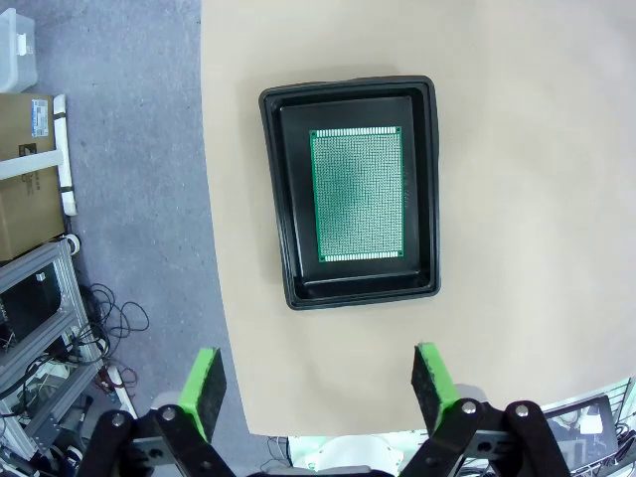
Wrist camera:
How much length does the shallow black rectangular plastic tray have? Roughly is fine.

Approx. 19 cm

Tell me how wide the shallow black rectangular plastic tray is. Roughly is fine.

Approx. 13 cm

